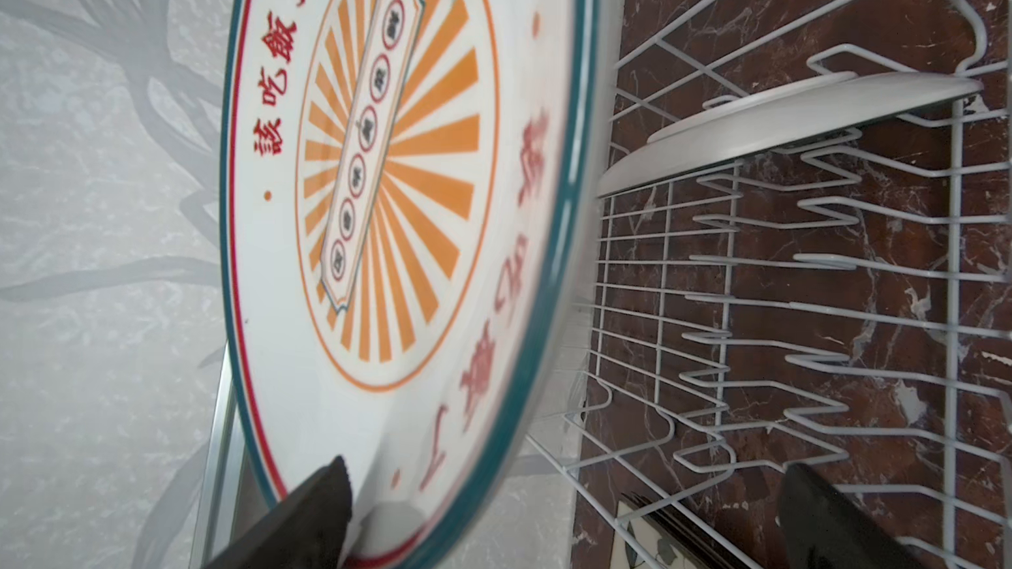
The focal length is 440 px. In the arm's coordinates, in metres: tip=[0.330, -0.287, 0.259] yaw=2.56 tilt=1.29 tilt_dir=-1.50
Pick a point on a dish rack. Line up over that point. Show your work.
Dish rack: pixel (659, 374)
Where the gripper would land: (560, 492)
Gap right in the picture: about -0.279 m (measured parallel to the ground, though from here the point appears right of the landing spot)
Gap up in the picture: about 0.066 m
Picture right, in the arm's axes = (cos(yaw), sin(yaw)) = (cos(2.56), sin(2.56)) = (-0.836, 0.549)
Picture up, in the arm's axes = (-sin(yaw), cos(yaw)) = (-0.549, -0.836)
Move = gap right * picture right + gap up * picture up = -0.279 * (-0.836, 0.549) + 0.066 * (-0.549, -0.836) = (0.197, -0.208) m
New position = tip + move = (0.330, -0.287) + (0.197, -0.208) = (0.527, -0.495) m
Distance to move = sqrt(0.197^2 + (-0.208)^2) = 0.286 m
Lined up already (within 0.02 m)? 0.286 >= 0.02, so no
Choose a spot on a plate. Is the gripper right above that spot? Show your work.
Plate: pixel (412, 139)
Where the gripper would land: (560, 492)
Gap right in the picture: about -0.010 m
Gap up in the picture: about 0.079 m
Picture right, in the arm's axes = (cos(yaw), sin(yaw)) = (cos(2.56), sin(2.56)) = (-0.836, 0.549)
Picture up, in the arm's axes = (-sin(yaw), cos(yaw)) = (-0.549, -0.836)
Move = gap right * picture right + gap up * picture up = -0.010 * (-0.836, 0.549) + 0.079 * (-0.549, -0.836) = (-0.035, -0.072) m
New position = tip + move = (0.330, -0.287) + (-0.035, -0.072) = (0.295, -0.359) m
Distance to move = sqrt((-0.035)^2 + (-0.072)^2) = 0.080 m
Lined up (within 0.02 m)? 0.080 >= 0.02, so no
